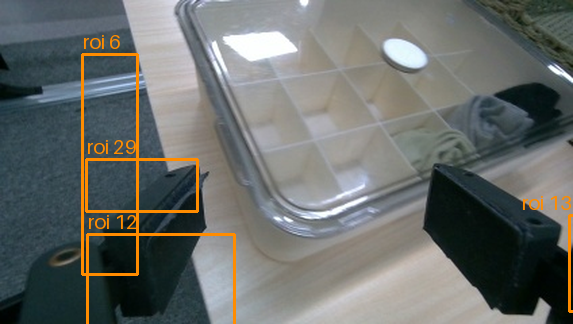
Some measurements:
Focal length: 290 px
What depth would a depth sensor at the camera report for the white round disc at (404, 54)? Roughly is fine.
Approx. 22 centimeters
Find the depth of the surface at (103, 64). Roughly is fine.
Approx. 117 centimeters
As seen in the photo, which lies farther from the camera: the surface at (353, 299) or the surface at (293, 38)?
The surface at (293, 38)
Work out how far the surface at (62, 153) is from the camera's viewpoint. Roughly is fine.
Approx. 92 centimeters
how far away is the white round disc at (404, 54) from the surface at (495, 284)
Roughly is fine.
Approx. 19 centimeters
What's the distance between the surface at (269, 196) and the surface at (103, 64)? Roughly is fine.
Approx. 133 centimeters
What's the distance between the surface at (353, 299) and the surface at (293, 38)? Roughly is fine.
Approx. 23 centimeters
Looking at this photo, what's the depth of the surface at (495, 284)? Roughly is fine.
Approx. 7 centimeters
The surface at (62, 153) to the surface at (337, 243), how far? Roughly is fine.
Approx. 103 centimeters
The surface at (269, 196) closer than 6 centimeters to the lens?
No
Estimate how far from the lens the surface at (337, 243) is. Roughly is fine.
Approx. 21 centimeters
